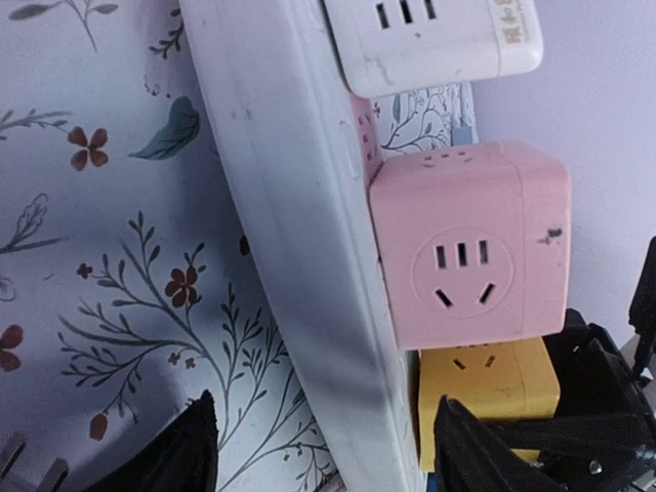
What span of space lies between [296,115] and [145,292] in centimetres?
6.4

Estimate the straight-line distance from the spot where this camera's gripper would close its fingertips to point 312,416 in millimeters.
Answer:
72

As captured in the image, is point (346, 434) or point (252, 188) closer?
point (252, 188)

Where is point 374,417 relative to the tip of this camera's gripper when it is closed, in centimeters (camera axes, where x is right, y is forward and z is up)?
(1.6, 0.9, -0.5)

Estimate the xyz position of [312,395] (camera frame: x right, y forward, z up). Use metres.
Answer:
(-0.004, 0.109, -0.051)

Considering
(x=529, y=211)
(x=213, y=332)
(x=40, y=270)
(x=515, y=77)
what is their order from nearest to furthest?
(x=40, y=270) < (x=529, y=211) < (x=213, y=332) < (x=515, y=77)

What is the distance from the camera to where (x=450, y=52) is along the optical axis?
3.03 inches

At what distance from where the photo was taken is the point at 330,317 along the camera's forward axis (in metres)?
0.09

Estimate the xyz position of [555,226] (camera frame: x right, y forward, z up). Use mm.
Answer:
(65, 84, 4)

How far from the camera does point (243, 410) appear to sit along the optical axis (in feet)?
0.40

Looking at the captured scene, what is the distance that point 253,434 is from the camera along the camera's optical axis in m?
0.12

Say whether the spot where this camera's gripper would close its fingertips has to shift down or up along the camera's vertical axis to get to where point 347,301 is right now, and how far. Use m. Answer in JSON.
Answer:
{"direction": "up", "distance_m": 0.036}

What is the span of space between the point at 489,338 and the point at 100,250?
0.12m

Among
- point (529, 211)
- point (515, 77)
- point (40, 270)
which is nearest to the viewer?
point (40, 270)

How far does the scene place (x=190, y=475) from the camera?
72 mm

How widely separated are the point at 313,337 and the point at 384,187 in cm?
4.7

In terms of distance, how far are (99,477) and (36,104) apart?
4.02 inches

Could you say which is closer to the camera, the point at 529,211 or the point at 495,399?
the point at 529,211

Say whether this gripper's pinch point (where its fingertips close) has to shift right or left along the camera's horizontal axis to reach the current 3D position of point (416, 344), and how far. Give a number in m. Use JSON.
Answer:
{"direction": "right", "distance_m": 0.030}

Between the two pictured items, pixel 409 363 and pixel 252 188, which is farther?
pixel 409 363

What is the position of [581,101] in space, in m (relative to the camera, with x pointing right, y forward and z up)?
(0.466, 0.482, 0.253)

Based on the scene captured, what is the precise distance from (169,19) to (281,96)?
0.06 meters

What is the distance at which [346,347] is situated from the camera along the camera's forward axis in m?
0.10

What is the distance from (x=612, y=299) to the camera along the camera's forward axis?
50.6 centimetres

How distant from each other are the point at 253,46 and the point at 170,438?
0.09 metres

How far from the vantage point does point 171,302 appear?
97 millimetres

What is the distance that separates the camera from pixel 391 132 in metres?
0.23
